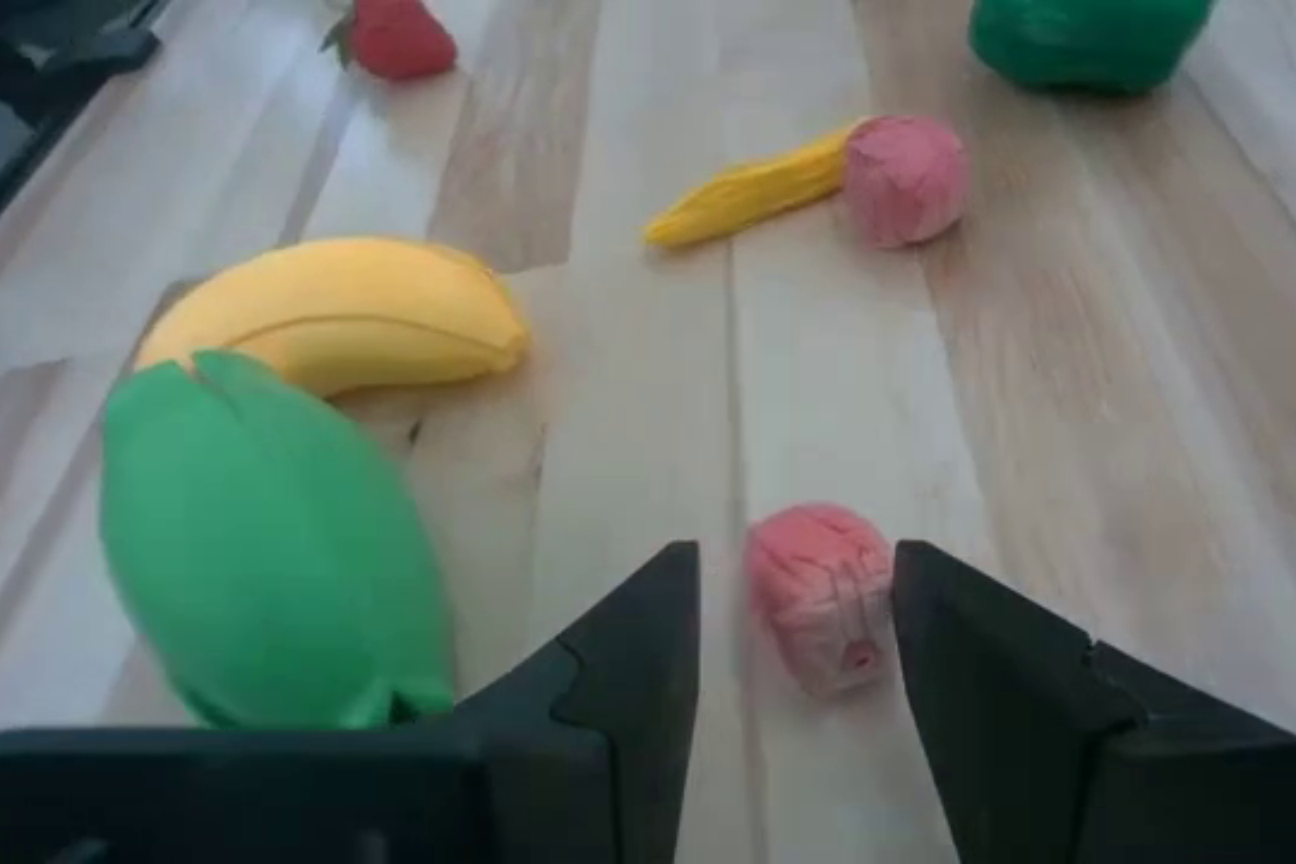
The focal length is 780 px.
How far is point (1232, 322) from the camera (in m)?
0.154
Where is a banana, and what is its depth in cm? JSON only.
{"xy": [356, 310], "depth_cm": 16.9}
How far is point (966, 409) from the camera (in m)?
0.155
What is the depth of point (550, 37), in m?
0.280
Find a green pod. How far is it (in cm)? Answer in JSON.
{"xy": [267, 543], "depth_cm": 12.1}
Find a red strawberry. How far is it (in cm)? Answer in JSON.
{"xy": [411, 46], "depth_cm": 27.0}
